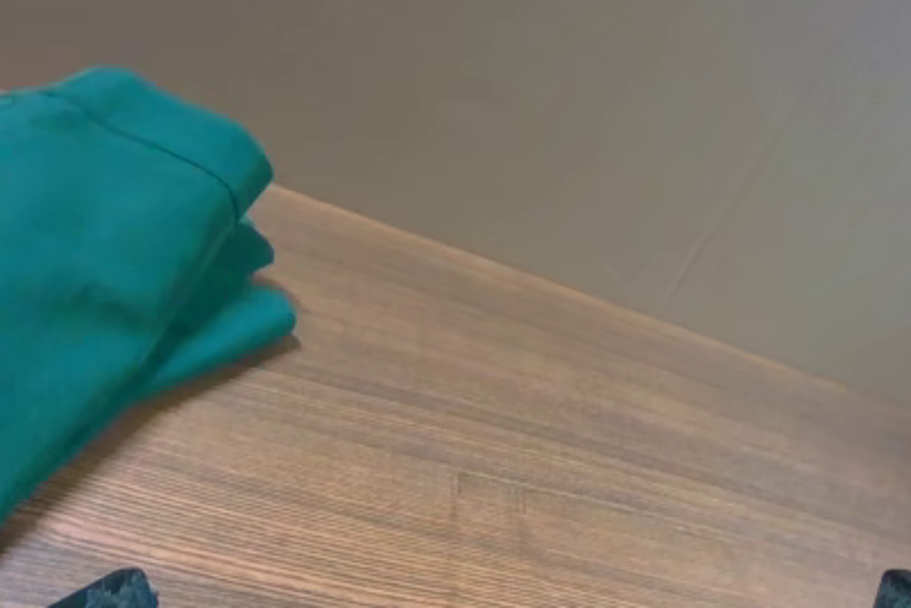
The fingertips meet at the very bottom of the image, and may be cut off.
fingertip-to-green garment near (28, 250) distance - 11.5 in
